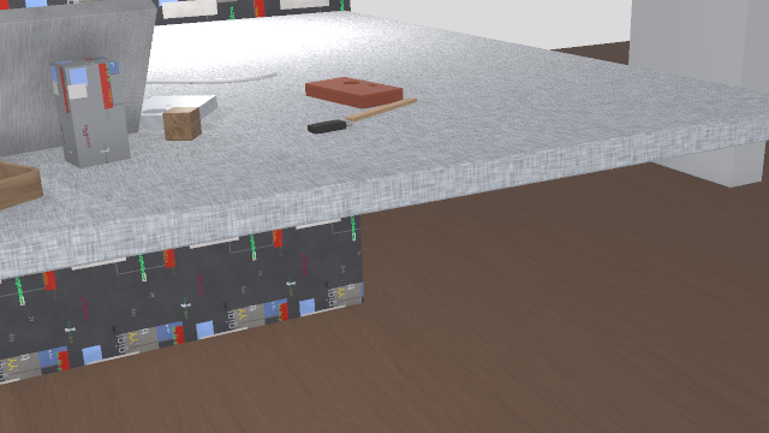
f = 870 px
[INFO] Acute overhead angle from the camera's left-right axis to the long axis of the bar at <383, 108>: 53 degrees
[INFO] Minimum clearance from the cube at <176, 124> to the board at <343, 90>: 19 cm
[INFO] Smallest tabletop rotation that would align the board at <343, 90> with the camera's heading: 37 degrees
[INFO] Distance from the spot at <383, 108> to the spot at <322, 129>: 11 cm
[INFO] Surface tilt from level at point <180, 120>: 90 degrees
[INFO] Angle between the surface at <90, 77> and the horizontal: 90 degrees
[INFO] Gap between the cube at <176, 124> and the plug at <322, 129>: 11 cm
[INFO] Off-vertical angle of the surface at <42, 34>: 33 degrees
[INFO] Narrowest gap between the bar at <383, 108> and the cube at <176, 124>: 15 cm
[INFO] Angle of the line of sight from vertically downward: 71 degrees
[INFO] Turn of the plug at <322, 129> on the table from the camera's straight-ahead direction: 57 degrees
